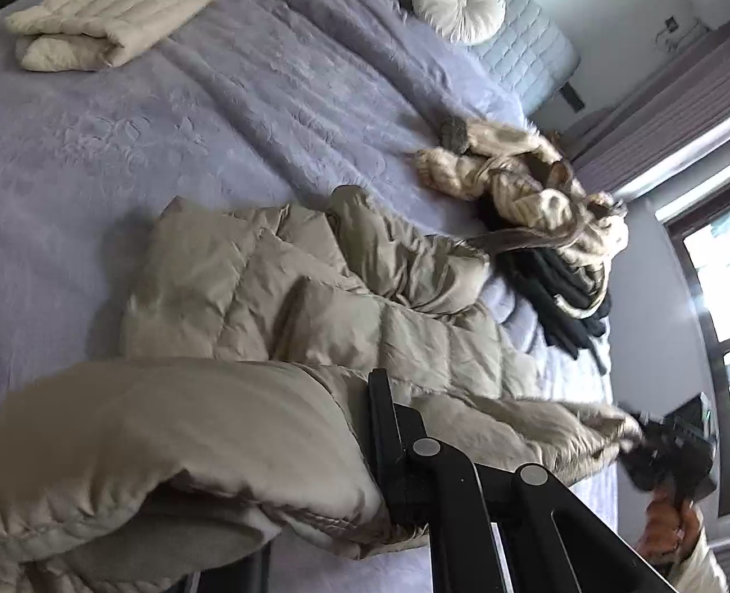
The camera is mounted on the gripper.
Find a beige puffer coat and give the pixel. If it isn't there, say "not visible".
(293, 311)

I'd like the distance from the camera to the spot at (123, 256). Answer in cm.
Approximately 27.6 centimeters.

